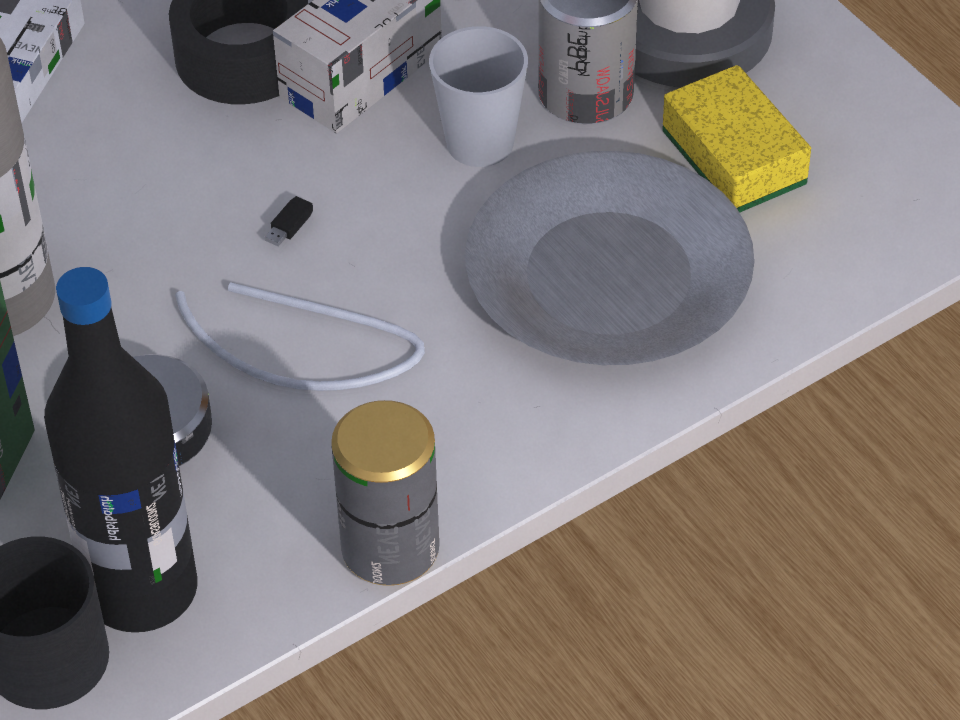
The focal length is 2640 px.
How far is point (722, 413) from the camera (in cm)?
185.1
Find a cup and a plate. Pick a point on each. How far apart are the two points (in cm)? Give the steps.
Cup: at (479, 92), depth ≈ 193.2 cm
Plate: at (609, 258), depth ≈ 193.7 cm
Gap across the image ≈ 15.4 cm
Depth gap = 193.7 - 193.2 = 0.5 cm
Straight-line distance = sqrt(gap across the image^2 + depth gap^2) = sqrt(15.4^2 + 0.5^2) = 15.4 cm
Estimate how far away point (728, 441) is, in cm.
302.1
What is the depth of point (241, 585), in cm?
176.0
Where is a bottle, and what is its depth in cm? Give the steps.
Position in the image: (118, 466)
Edge pixels: (53, 461), (173, 437)
Apparent size = sqrt((173 - 53)^2 + (461 - 437)^2) = 122 px
Real size ≈ 7.4 cm
Distance = focal length * real size / apparent size = 2640 * 7.4 / 122 = 160.1 cm
